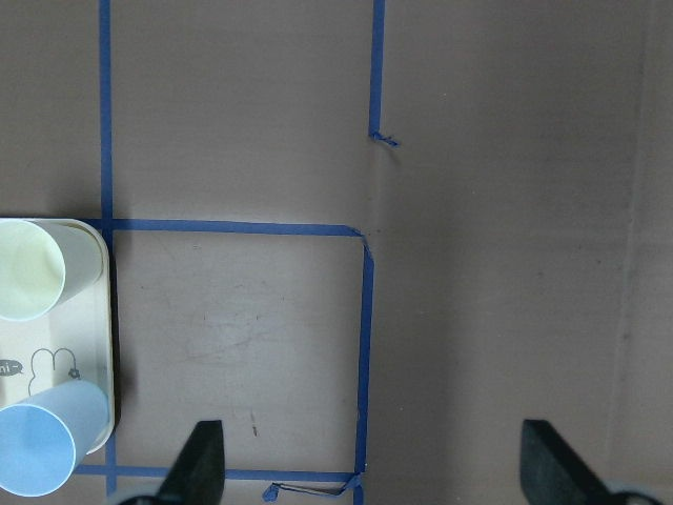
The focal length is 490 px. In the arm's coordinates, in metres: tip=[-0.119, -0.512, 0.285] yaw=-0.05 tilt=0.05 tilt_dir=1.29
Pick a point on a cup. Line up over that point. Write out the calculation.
Cup: pixel (49, 260)
Spot straight below the gripper: (351, 297)
Error right in the image: about -0.276 m
Error up in the image: about 0.042 m
Image right, in the arm's axes = (cos(yaw), sin(yaw)) = (cos(-0.05), sin(-0.05)) = (0.999, -0.050)
Image up, in the arm's axes = (-sin(yaw), cos(yaw)) = (0.050, 0.999)
Move = error right * image right + error up * image up = -0.276 * (0.999, -0.050) + 0.042 * (0.050, 0.999) = (-0.274, 0.056) m
New position = tip + move = (-0.119, -0.512) + (-0.274, 0.056) = (-0.393, -0.456) m
Distance to move = sqrt((-0.274)^2 + 0.056^2) = 0.280 m
Lined up to begin with (within 0.02 m)? 0.280 >= 0.02, so no
